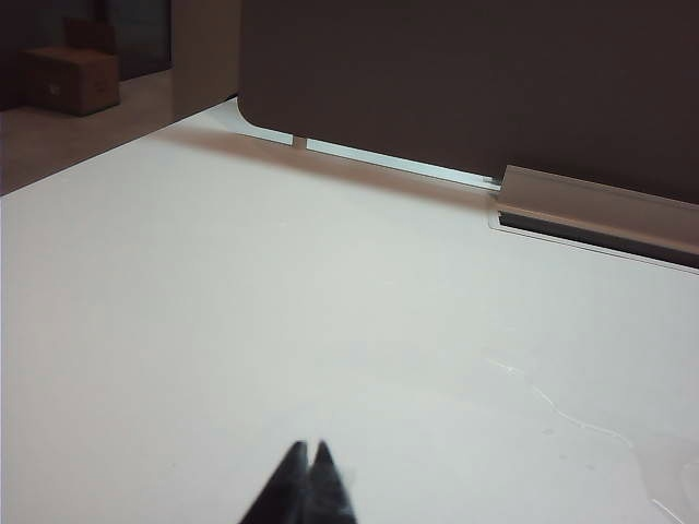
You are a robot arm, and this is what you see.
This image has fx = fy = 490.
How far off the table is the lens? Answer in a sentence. The lens's height over the table is 24.1 cm.
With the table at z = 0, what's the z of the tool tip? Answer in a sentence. The tool tip's height over the table is 16.1 cm.
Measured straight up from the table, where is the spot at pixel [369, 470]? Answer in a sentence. The spot at pixel [369, 470] is 0.0 cm above the table.
